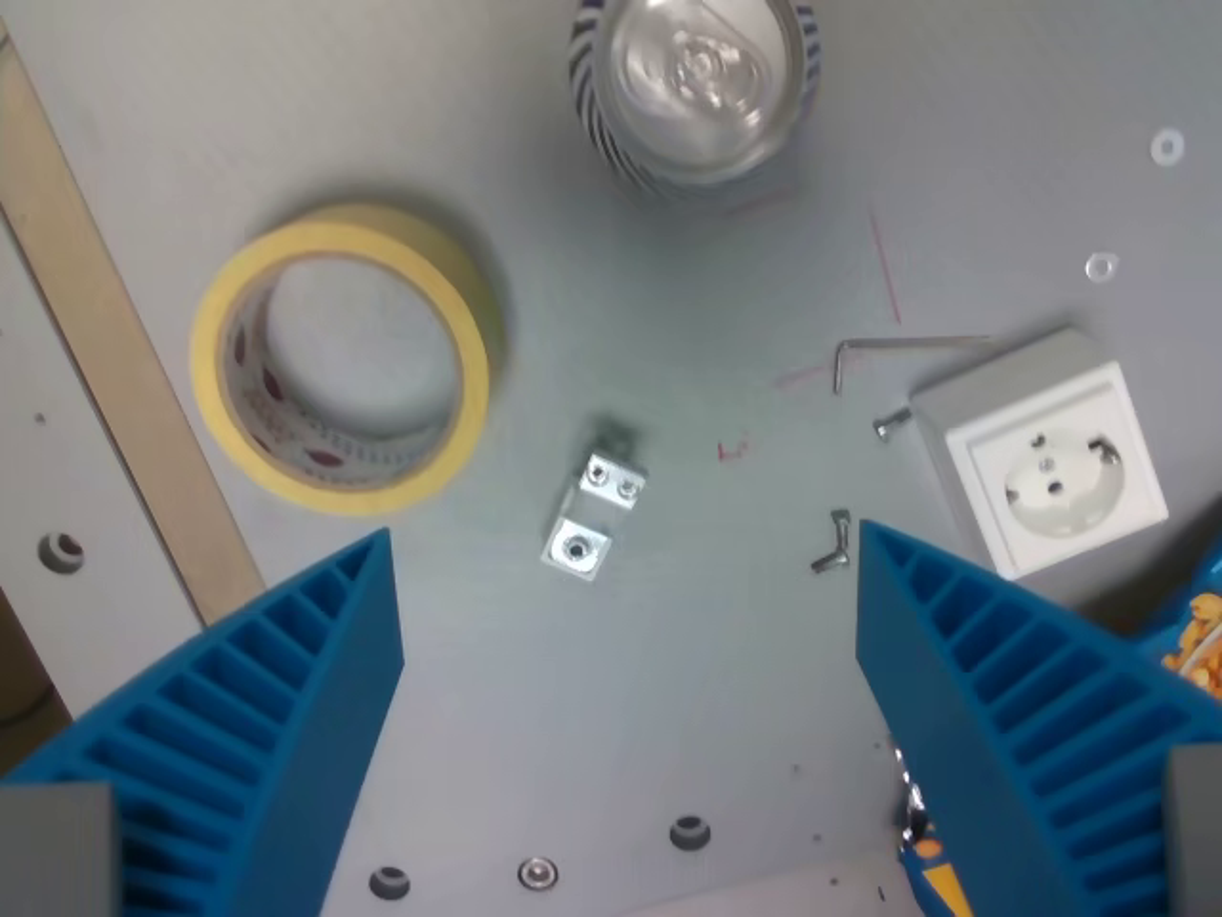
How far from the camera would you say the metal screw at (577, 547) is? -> 43.3 cm or so.
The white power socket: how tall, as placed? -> It stands 5.1 cm high.
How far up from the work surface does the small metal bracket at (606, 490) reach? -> I'd say 3.2 cm.
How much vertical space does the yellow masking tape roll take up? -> It's 5.2 cm tall.
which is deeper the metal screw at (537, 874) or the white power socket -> The metal screw, by depth.
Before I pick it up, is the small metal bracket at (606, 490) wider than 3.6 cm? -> No.
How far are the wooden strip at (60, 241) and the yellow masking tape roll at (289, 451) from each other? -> I get 11.5 cm.
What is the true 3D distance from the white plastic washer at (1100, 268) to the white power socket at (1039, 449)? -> It comes to 7.6 cm.
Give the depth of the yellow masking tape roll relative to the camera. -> It's about 40.6 cm away.
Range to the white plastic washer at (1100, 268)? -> The camera is 41.9 cm from the white plastic washer at (1100, 268).
